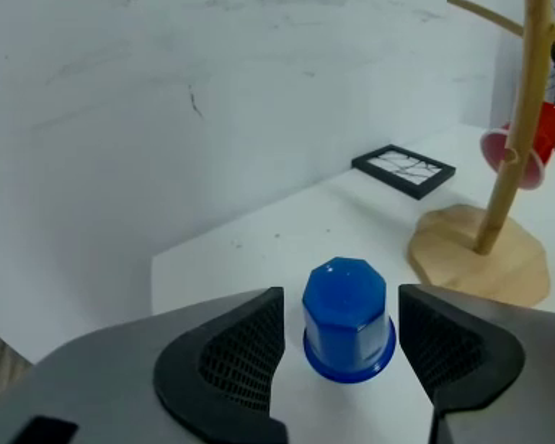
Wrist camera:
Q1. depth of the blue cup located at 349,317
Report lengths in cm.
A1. 10.7 centimetres.

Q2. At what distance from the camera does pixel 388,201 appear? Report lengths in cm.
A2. 28.2 centimetres.

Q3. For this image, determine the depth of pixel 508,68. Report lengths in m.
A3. 0.439 metres.

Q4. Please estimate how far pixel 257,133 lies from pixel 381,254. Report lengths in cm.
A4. 22.1 centimetres.

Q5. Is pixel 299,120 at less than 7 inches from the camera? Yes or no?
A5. No.

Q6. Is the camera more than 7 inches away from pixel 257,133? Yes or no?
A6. Yes.

